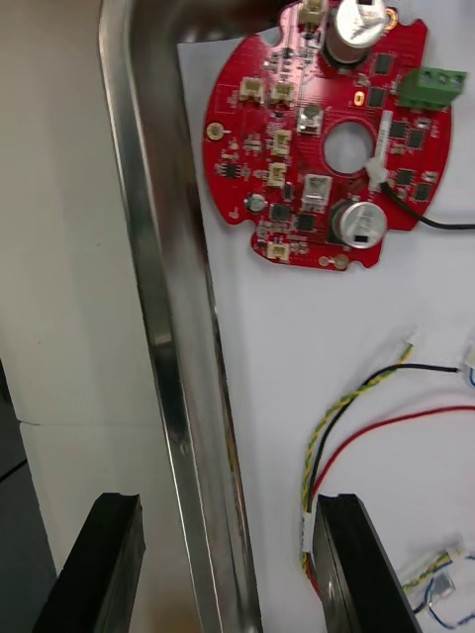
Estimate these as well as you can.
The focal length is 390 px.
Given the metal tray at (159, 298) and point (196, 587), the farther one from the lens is point (196, 587).
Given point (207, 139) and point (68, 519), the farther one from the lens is point (68, 519).
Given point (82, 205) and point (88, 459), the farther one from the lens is point (88, 459).
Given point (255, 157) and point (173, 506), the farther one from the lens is point (173, 506).
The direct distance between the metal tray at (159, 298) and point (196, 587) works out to 13.6 cm.
